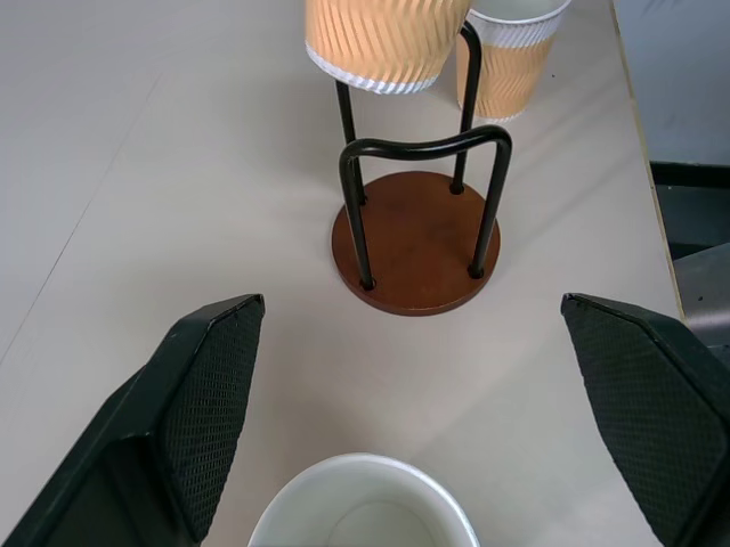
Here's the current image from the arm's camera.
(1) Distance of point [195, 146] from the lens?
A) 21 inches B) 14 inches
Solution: B) 14 inches
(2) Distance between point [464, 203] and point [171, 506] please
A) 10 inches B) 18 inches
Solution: A) 10 inches
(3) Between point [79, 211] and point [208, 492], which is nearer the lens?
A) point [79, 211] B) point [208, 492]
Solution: B) point [208, 492]
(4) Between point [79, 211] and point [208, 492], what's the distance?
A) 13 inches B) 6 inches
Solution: A) 13 inches
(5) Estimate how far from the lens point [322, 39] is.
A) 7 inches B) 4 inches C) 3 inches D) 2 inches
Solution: A) 7 inches
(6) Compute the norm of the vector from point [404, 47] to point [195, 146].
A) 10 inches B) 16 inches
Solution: A) 10 inches
